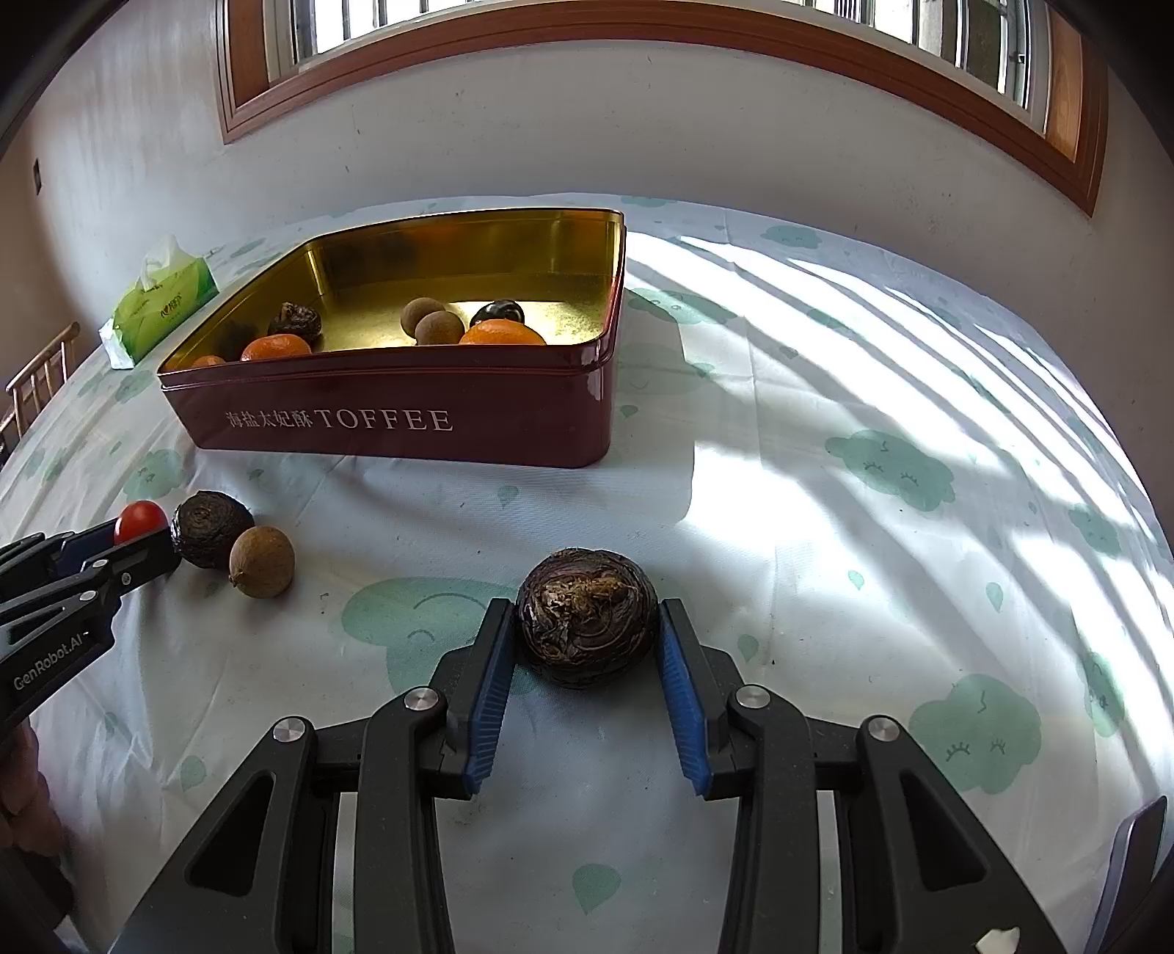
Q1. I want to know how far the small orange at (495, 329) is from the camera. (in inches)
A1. 6.8 in

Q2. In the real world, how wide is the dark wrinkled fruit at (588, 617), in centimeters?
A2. 3.5 cm

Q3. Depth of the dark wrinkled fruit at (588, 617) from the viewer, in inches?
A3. 4.2 in

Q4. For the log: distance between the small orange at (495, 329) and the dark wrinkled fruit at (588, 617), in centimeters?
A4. 12.3 cm

